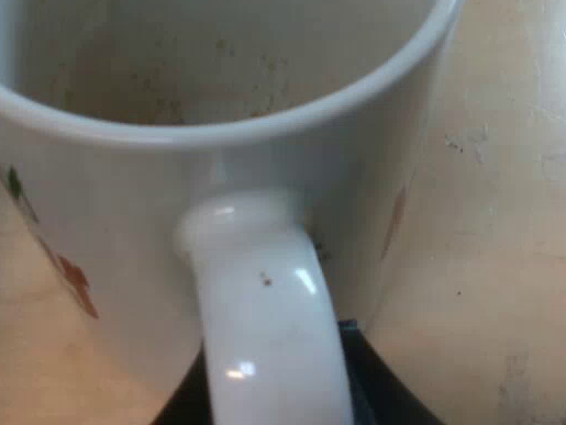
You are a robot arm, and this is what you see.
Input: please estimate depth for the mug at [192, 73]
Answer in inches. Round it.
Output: 6 inches
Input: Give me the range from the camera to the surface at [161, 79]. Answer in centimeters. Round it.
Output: 16 centimeters
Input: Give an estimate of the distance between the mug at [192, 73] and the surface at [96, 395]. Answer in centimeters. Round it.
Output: 8 centimeters
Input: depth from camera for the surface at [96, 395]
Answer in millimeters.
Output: 163 millimeters
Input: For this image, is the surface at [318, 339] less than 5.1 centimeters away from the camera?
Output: no
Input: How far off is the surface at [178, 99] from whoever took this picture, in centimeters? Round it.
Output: 16 centimeters
